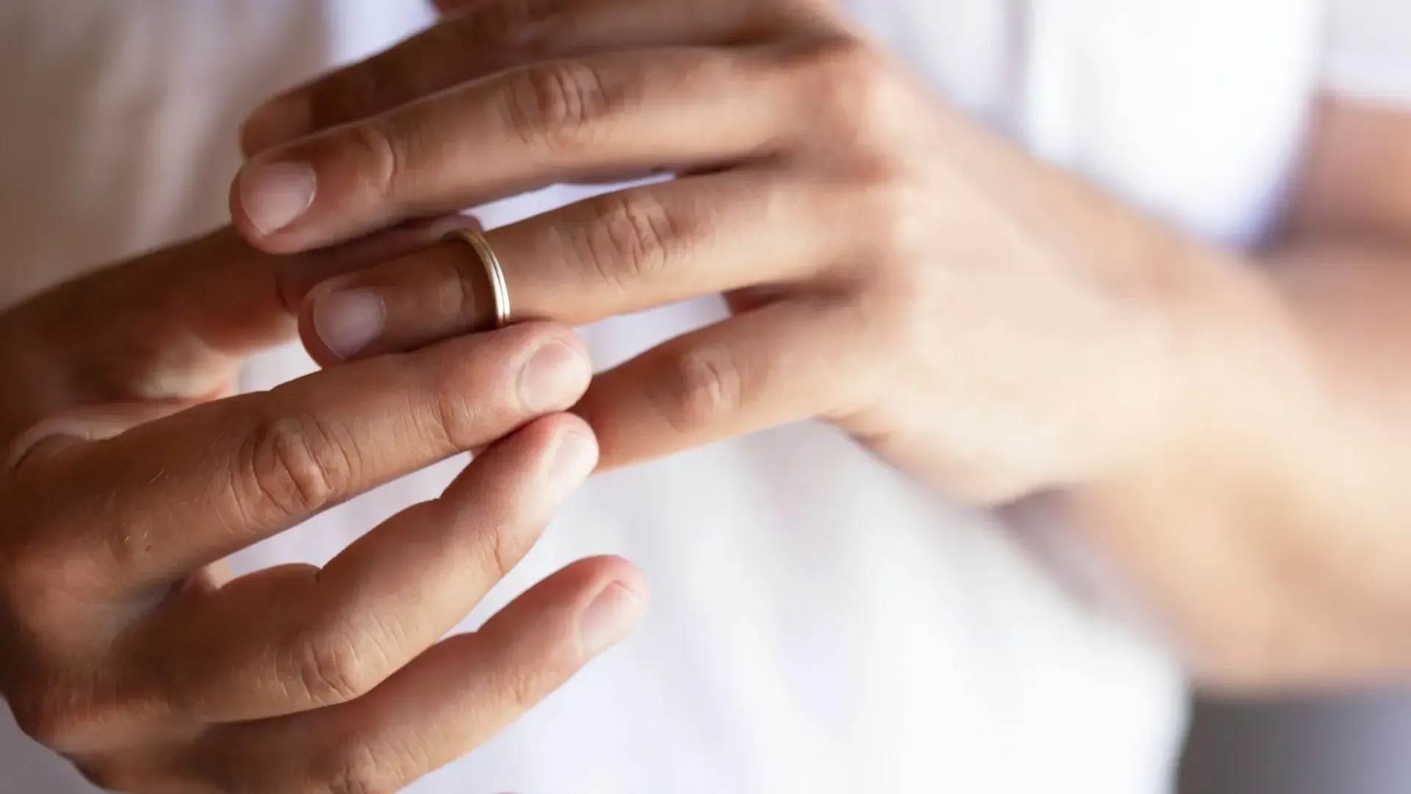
If I'm looking through this camera, how far away is the gold wedding ring near (490,270)?
about 26.7 centimeters
I need to know which is nearer the camera, the spot at pixel (81,514) or the spot at pixel (1168,12).
the spot at pixel (81,514)
Is it more than 20 centimeters from the camera to the spot at pixel (893,249)?
yes
For this image, determine the depth of the spot at pixel (302,106).
about 29.7 centimeters
How far apart are the gold wedding ring near (490,270) and the spot at pixel (81,514) in real space, point to point?
about 8.9 centimeters
